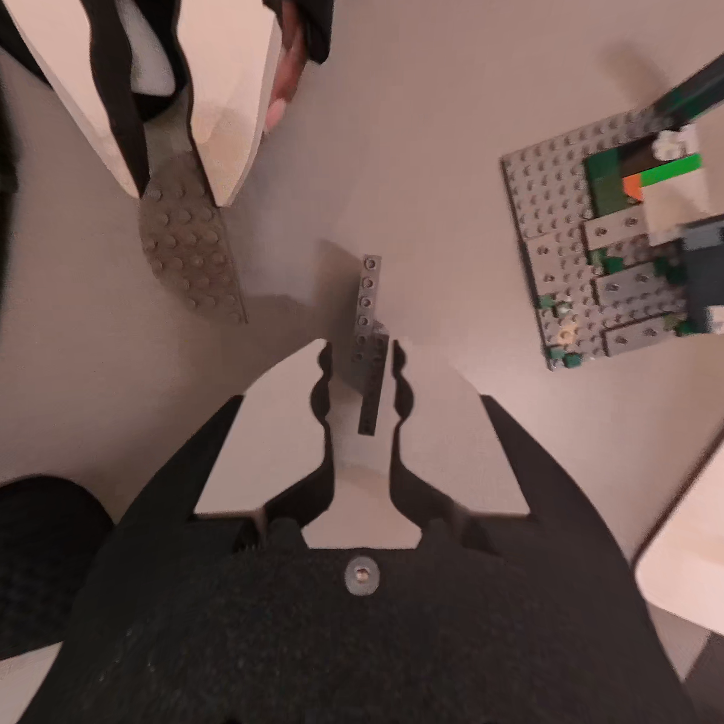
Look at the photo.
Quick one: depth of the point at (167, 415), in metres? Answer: 0.214 m
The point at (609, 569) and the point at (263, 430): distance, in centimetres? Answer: 7.8 cm
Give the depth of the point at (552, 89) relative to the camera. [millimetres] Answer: 167 mm
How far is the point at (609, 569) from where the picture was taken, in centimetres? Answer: 5.4 cm
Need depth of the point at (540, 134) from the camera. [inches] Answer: 6.7 in
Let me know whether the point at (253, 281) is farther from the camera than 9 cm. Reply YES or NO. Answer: YES
